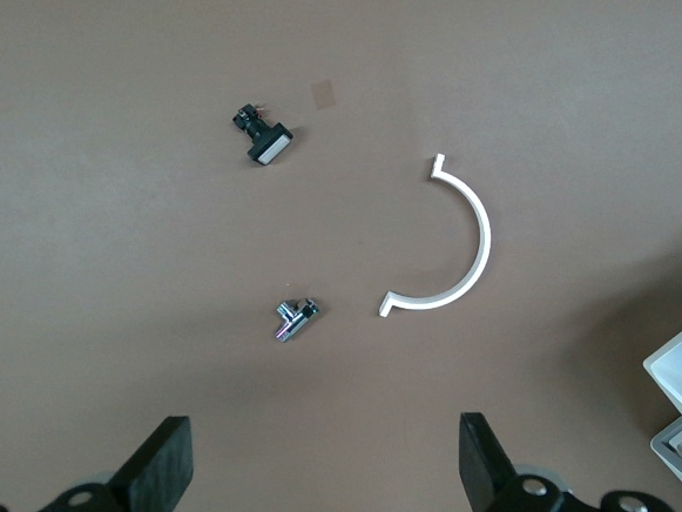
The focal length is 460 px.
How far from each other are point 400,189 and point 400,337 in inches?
6.85

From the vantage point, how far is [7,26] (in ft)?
1.748

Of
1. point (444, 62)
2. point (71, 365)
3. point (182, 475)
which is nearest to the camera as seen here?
point (182, 475)

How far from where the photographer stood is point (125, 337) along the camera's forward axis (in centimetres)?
56.7

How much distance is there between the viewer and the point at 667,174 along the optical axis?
49.3 cm

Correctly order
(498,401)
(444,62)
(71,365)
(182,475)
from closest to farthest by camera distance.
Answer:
1. (182,475)
2. (444,62)
3. (498,401)
4. (71,365)

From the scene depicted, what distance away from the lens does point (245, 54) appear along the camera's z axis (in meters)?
0.515

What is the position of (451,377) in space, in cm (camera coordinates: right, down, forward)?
(13.2, 14.6, 54.1)

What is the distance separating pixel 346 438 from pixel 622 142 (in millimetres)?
472

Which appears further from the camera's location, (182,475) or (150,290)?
(150,290)

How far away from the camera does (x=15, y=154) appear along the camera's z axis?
550 mm

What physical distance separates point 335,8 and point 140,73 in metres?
0.235

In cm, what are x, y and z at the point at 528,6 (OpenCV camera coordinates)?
(20.6, -27.3, 48.5)

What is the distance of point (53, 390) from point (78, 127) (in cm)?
32.8

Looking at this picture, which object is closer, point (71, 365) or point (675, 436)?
point (675, 436)

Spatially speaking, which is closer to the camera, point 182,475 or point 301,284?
point 182,475

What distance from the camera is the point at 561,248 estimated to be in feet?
1.682

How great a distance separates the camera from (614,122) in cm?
49.2

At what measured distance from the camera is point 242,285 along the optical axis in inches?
21.56

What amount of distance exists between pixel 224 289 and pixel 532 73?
430 mm

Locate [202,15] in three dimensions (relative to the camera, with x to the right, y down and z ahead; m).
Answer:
(-0.156, -0.271, 0.514)

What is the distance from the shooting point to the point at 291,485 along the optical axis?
573 mm

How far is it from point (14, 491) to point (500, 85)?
784 millimetres
